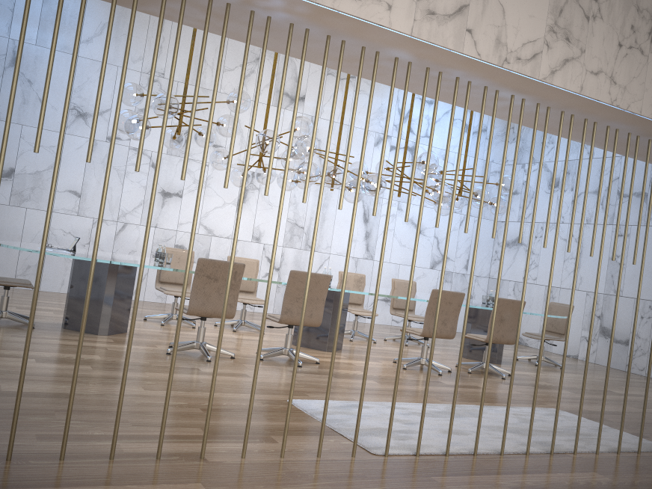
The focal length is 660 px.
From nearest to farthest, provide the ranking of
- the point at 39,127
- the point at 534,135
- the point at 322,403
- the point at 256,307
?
the point at 39,127, the point at 534,135, the point at 322,403, the point at 256,307

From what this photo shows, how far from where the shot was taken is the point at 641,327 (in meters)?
11.2

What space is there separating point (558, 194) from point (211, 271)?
29.0 feet

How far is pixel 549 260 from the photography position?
1311 centimetres

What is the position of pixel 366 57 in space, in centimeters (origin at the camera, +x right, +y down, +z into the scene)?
(26, -122, 429)

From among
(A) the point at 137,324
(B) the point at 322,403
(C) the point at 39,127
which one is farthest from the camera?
(A) the point at 137,324

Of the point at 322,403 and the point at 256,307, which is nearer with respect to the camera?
the point at 322,403

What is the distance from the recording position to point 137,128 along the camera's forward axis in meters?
7.04

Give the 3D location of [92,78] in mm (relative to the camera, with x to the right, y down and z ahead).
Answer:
(-3737, -2649, 10515)

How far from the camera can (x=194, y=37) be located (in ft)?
25.3

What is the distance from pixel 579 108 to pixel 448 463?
2.64 metres

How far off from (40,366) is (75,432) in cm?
172

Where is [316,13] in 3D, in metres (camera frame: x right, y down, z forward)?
(-0.05, -1.28, 3.63)

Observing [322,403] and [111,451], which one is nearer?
[111,451]

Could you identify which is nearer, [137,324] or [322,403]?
[322,403]

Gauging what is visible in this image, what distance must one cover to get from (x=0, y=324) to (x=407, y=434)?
4.50 meters

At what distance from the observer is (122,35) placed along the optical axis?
421 inches

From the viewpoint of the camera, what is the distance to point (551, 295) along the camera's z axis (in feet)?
42.5

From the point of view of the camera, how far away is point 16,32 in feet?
32.7

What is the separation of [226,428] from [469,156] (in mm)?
10990

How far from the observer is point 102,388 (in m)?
4.81

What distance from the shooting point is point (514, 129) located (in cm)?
1449

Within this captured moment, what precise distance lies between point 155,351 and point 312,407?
2.18 meters
